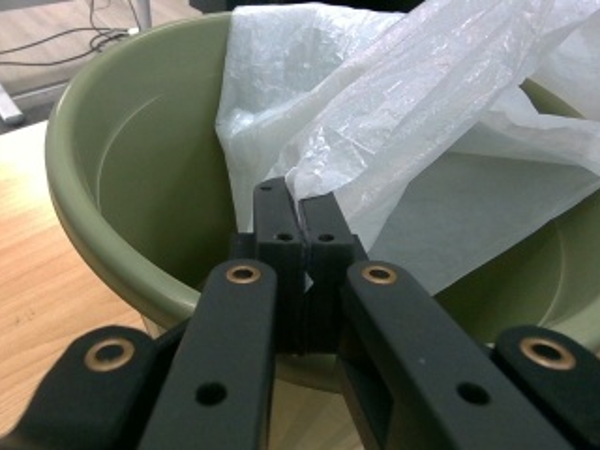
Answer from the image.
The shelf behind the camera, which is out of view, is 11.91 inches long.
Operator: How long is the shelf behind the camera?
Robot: The shelf behind the camera is 11.91 inches long.
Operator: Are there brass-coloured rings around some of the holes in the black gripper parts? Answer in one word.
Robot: Yes
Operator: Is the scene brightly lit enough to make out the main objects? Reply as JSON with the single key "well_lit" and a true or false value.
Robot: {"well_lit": true}
Operator: Please tell me the depth of the bucket @ (128, 160) as seen from the camera. Reply in plain English.
Robot: Depth: 7.5 in.
Operator: is pixel (137, 158) closer than 14 in to the camera
Robot: Yes
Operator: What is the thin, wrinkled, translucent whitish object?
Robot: It is a plastic bag.
